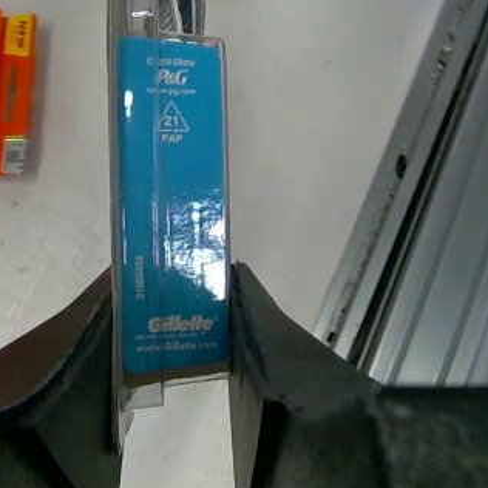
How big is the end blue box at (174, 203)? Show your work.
Actual span ≈ 6.8 cm
Edges: (174, 40), (174, 377)
Span in pixels = 377 - 40 = 337 px
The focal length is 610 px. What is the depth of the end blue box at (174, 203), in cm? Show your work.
Distance from the camera = focal length × actual span / span in pixels = 610 × 6.8 / 337 = 12.3 cm
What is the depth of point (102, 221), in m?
0.36
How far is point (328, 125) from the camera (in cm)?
39.0
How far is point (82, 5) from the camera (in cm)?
38.4
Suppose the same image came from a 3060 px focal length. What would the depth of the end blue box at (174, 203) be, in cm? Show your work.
Distance from the camera = focal length × actual span / span in pixels = 3060 × 6.8 / 337 = 61.7 cm
